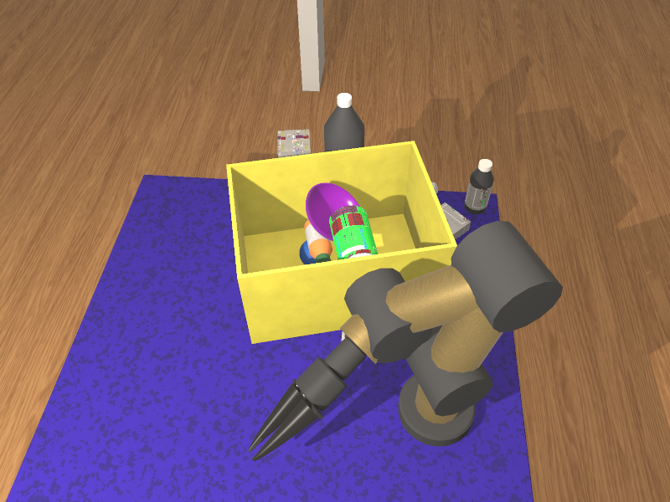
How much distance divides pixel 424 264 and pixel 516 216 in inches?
52.68

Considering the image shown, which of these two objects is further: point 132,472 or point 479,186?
point 479,186

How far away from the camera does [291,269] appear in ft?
3.47

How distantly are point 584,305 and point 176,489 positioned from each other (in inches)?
60.82

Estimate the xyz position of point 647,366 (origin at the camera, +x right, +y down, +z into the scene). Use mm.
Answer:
(997, 367, 1909)

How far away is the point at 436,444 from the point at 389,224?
1.772 ft

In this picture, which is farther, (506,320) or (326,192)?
(326,192)

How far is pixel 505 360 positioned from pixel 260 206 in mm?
612

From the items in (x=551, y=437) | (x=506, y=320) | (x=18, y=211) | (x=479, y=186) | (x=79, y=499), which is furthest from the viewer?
(x=18, y=211)

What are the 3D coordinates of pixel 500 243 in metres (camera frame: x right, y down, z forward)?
(0.223, -0.011, 0.806)

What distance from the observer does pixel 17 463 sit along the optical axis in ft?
5.67

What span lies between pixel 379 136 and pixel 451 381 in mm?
1853

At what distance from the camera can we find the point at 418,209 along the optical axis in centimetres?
129.6

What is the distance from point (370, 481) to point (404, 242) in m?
0.55

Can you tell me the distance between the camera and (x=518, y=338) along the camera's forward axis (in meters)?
1.98

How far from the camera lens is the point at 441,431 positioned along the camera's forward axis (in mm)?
1059

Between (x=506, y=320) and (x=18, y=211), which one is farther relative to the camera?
(x=18, y=211)

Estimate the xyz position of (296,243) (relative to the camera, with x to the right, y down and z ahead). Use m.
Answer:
(-0.090, -0.018, 1.384)

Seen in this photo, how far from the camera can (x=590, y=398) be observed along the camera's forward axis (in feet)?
6.04

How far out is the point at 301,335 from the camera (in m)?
1.23

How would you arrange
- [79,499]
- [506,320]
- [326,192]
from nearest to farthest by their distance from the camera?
1. [506,320]
2. [79,499]
3. [326,192]

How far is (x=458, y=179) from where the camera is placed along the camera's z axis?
97.02 inches

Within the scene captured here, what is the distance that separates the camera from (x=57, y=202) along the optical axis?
2401 millimetres
